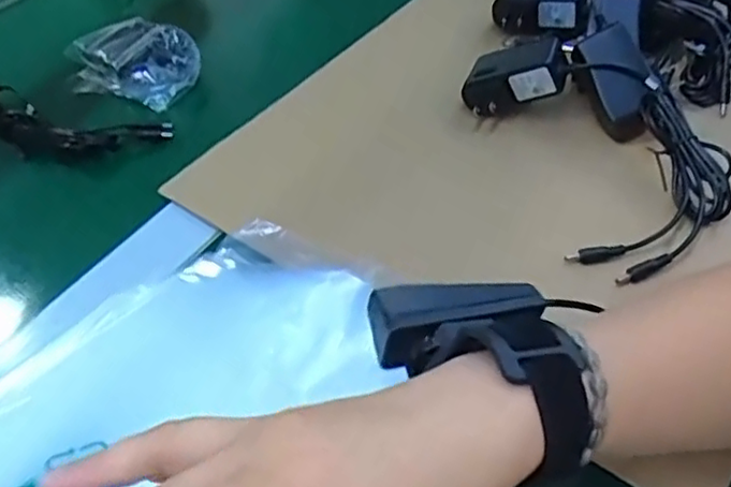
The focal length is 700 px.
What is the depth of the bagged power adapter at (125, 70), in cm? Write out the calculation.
Edges: (67, 47), (197, 79)
Physical span ≈ 11.7 cm
Span in pixels = √((197 − 67)² + (79 − 47)²) = 134 px
Distance from the camera = focal length × physical span / span in pixels = 700 × 11.7 / 134 = 61.1 cm
